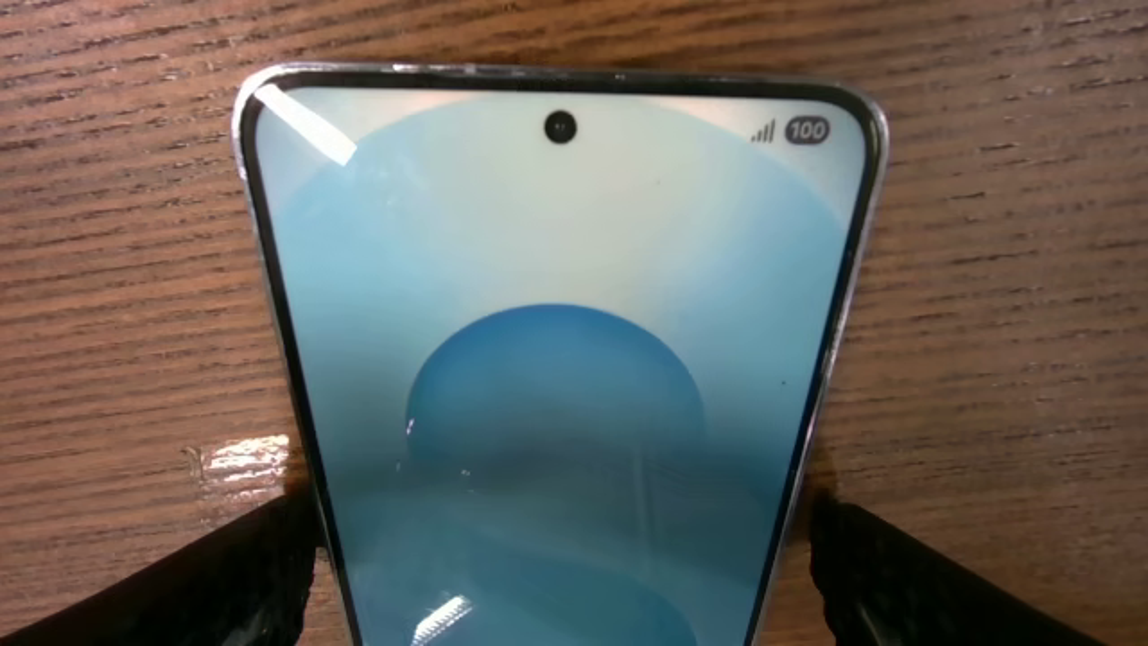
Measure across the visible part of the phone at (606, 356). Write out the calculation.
Actual size: about 7.3 cm
Endpoints: (285, 353), (830, 359)
Size in pixels = sqrt((830 - 285)^2 + (359 - 353)^2) = 545 px
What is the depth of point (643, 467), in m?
0.084
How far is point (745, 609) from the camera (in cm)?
9.9
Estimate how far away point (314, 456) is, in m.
0.084
